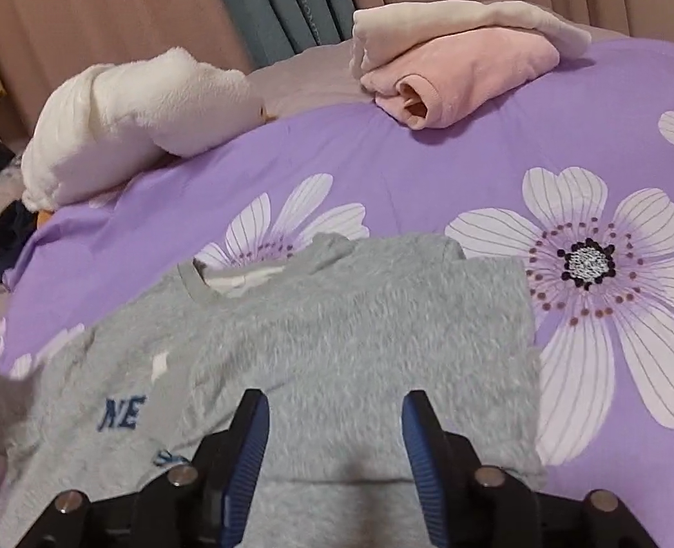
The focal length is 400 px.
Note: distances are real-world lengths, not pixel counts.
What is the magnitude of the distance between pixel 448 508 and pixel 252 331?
24.9 centimetres

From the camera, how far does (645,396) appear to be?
155mm

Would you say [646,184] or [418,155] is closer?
[646,184]

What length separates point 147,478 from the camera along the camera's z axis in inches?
8.61

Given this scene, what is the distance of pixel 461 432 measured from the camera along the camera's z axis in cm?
17.8

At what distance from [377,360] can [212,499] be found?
17.7cm

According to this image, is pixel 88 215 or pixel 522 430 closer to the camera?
pixel 522 430

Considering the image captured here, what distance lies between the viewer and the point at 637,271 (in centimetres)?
21.6

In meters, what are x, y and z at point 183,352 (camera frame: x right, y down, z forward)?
(-0.130, 0.065, 0.312)

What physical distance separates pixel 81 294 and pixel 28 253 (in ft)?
0.69

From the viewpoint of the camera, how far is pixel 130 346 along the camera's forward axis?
34.4cm

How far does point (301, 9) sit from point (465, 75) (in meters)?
0.95

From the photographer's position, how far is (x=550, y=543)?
5.9cm

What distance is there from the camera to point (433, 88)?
0.35 m

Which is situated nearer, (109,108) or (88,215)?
(109,108)

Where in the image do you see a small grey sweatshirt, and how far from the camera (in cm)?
(336, 345), 25.9 cm

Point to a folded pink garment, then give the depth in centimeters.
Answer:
(465, 68), 35.4 centimeters

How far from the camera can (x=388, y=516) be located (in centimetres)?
15.9

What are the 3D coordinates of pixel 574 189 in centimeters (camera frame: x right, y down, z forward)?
(21.2, -7.9, 30.3)
